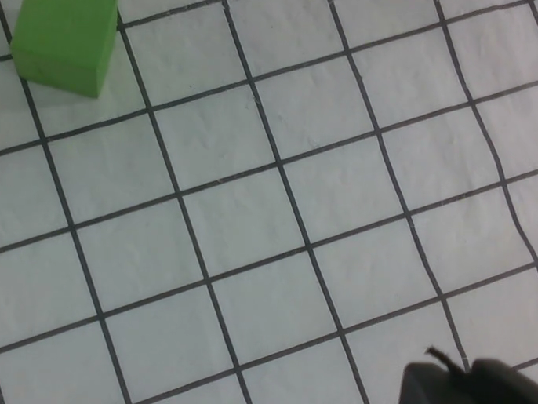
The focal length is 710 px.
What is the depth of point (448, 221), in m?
0.324
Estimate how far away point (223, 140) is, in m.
0.318
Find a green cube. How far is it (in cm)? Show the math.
Position in the image: (67, 23)
Opposite edges: (17, 20), (112, 46)
Size in the image = √((112 - 17)² + (46 - 20)²) = 98 px
True size ≈ 3.8 cm
Distance from the camera = focal length · true size / size in the image = 710 · 3.8 / 98 = 27.5 cm
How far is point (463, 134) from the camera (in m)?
0.332
